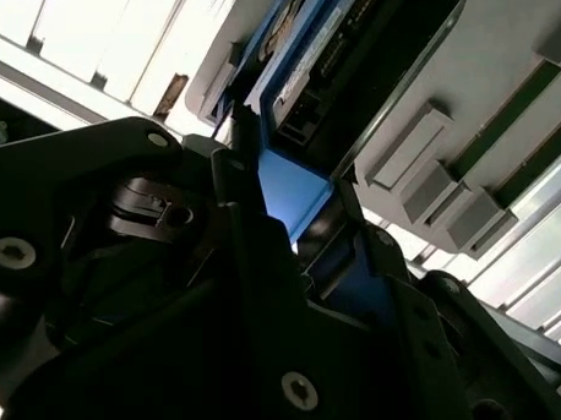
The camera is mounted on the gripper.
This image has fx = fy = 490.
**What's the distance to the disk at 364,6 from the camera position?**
10.6 cm, roughly.

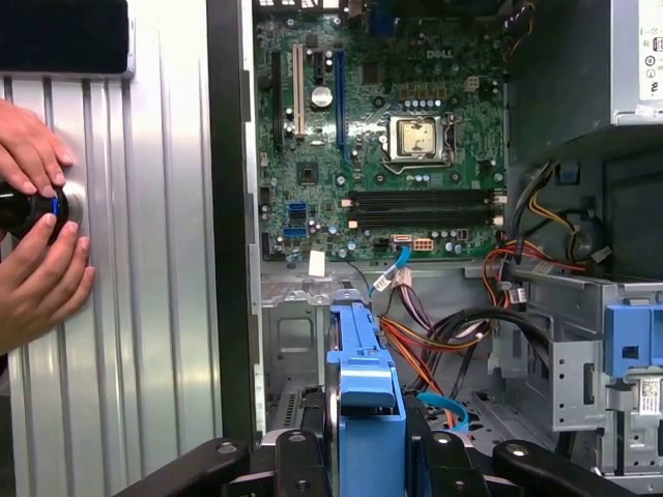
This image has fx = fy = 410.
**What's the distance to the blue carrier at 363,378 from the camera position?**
13.4 cm, roughly.

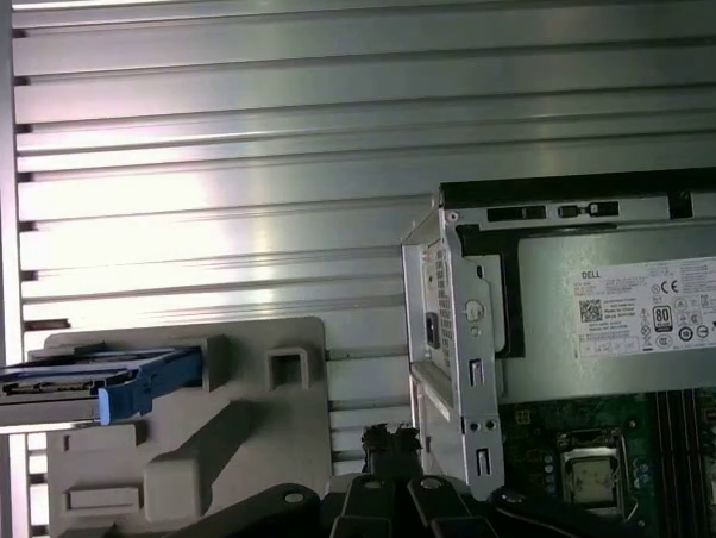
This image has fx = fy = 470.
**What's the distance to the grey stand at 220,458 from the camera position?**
27.0 cm, roughly.

